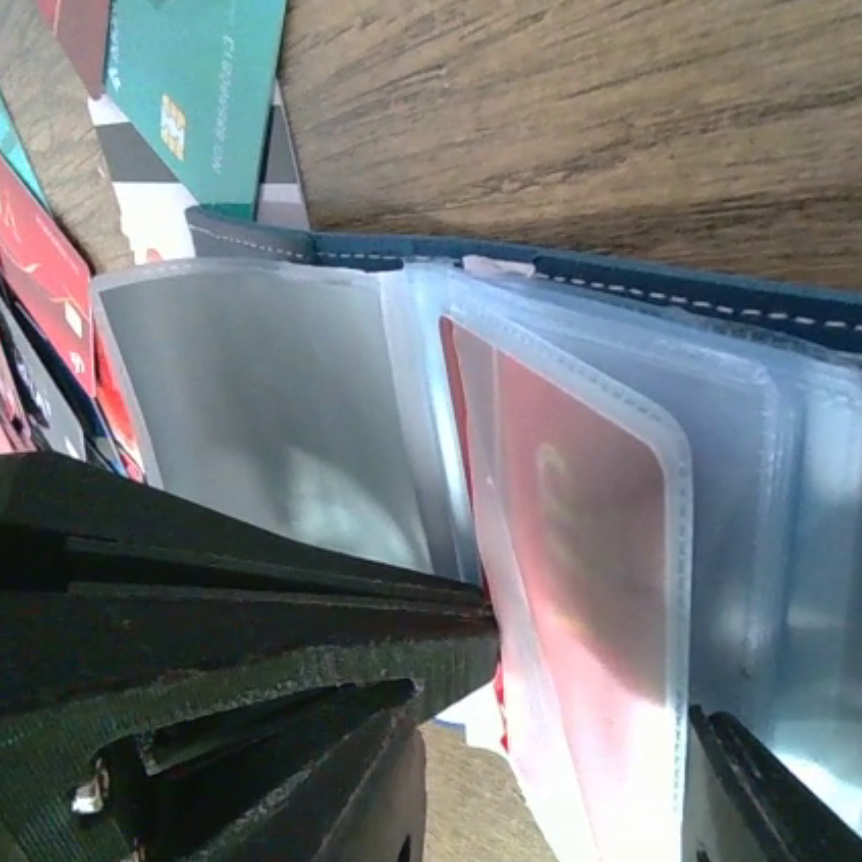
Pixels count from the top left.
Query: If the robot turns its camera a little to the left, does the red card at (25, 245) move toward the middle of the view?
1: no 2: yes
Result: 2: yes
Query: Sweeping your eyes across the image from right to left, which do you reach first, the red card at (25, 245) or the teal card at (192, 43)?
1: the red card 2: the teal card
Result: 2: the teal card
Query: With a depth crop keeping only points closer than some threshold, which of the red card at (25, 245) or the teal card at (192, 43) could be kept while the other is removed?
1: the red card 2: the teal card
Result: 2: the teal card
Query: Should an alarm that triggers when the teal card at (192, 43) is right of the gripper in the camera view stay silent?
1: yes 2: no
Result: 1: yes
